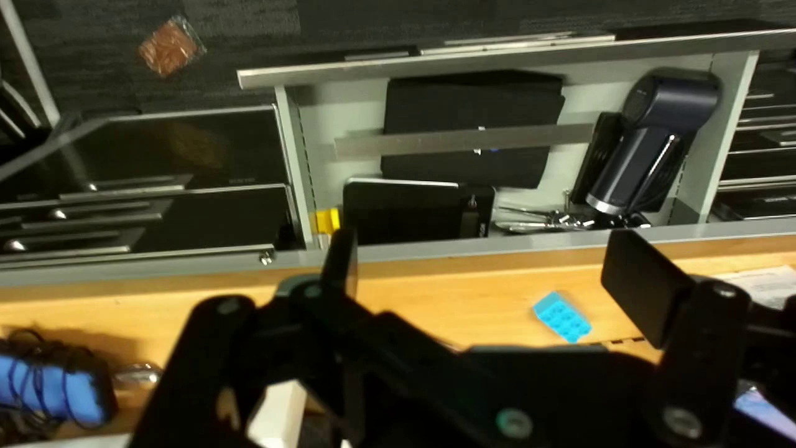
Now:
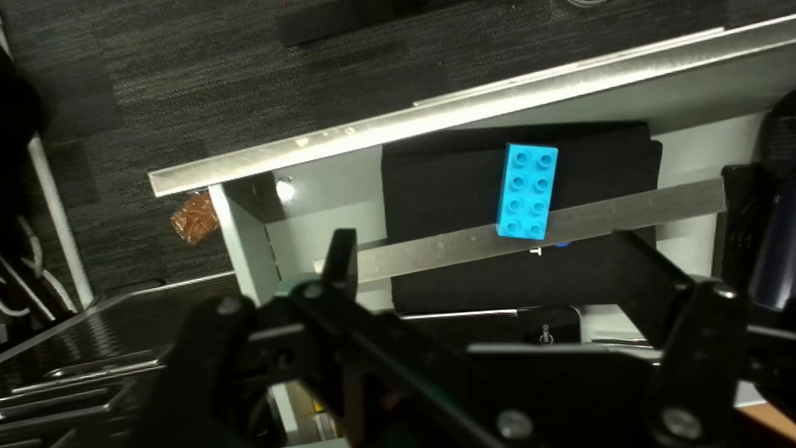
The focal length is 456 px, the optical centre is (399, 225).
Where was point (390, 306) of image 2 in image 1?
[379, 171]
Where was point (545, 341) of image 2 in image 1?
[472, 206]
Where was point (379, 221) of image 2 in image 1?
[379, 116]
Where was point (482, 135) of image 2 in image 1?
[458, 70]
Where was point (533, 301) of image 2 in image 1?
[469, 181]
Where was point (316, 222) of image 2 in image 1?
[336, 111]
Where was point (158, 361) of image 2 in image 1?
[186, 188]
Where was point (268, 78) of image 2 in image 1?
out of view
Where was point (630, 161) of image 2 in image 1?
[546, 102]
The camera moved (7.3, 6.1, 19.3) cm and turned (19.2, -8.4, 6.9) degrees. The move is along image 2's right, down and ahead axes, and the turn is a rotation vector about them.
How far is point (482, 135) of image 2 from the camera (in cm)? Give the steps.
In image 1: (458, 70)
Lens distortion: small
With the camera's turn undone = (458, 70) rotated by (-19.2, 8.4, -6.9) degrees = (513, 217)
Shift in y = 217 - 135 = 82 px
Pixels from centre = 217 - 225 = -8 px
Depth = (focal length * move down - pixels from centre * move ahead) / shift = (456 * 6.1 - (-8) * 19.3) / 82 = (2781.6 - (-154.4)) / 82 = 2936 / 82 = 35.8 cm
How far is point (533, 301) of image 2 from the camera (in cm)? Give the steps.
In image 1: (469, 181)
Lens distortion: small
With the camera's turn undone = (469, 181) rotated by (-19.2, 8.4, -6.9) degrees = (546, 324)
Shift in y = 324 - 301 = 23 px
Pixels from centre = 324 - 225 = 99 px
Depth = (focal length * move down - pixels from centre * move ahead) / shift = (456 * 6.1 - 99 * 19.3) / 23 = (2781.6 - 1910.7) / 23 = 870.9 / 23 = 37.9 cm
